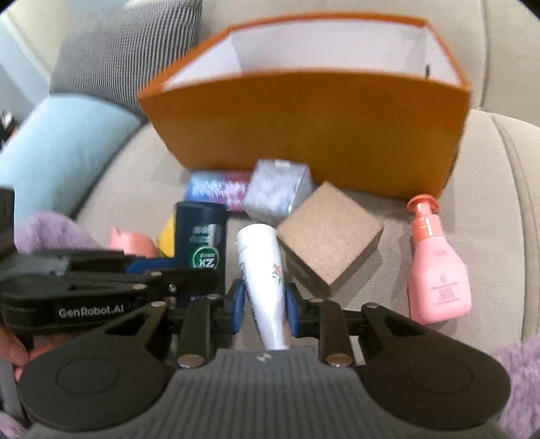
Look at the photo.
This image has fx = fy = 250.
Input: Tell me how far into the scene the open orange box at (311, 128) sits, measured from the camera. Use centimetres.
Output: 18.4 cm
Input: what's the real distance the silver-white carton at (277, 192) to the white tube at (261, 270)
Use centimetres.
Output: 9.0 cm
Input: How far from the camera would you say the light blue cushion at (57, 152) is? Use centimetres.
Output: 33.7 cm
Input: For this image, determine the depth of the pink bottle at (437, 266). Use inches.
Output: 5.9 in
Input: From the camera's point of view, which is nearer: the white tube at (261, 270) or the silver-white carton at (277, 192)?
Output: The white tube
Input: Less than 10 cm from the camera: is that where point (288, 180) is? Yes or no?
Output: No
